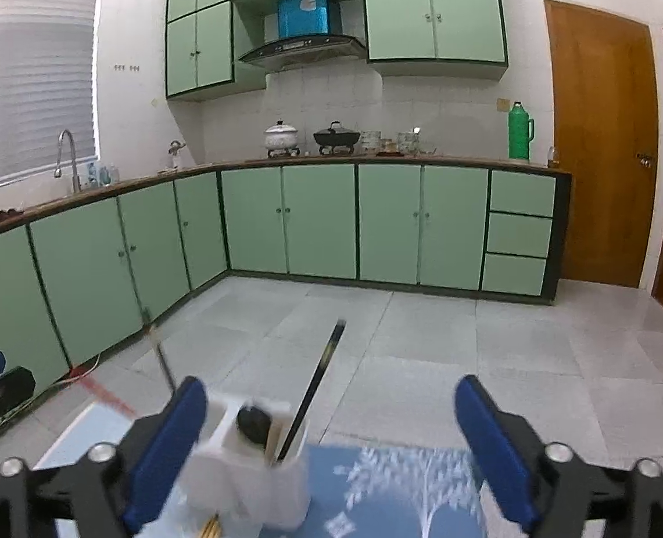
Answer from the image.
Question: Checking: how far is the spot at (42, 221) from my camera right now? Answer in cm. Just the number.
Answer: 110.4

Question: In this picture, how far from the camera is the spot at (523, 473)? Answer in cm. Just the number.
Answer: 6.8

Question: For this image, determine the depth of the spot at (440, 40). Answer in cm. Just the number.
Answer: 161.6

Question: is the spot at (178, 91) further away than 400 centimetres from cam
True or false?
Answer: False

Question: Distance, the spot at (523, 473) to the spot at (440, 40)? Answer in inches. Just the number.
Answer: 83.2

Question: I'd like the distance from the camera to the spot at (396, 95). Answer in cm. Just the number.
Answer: 221.9

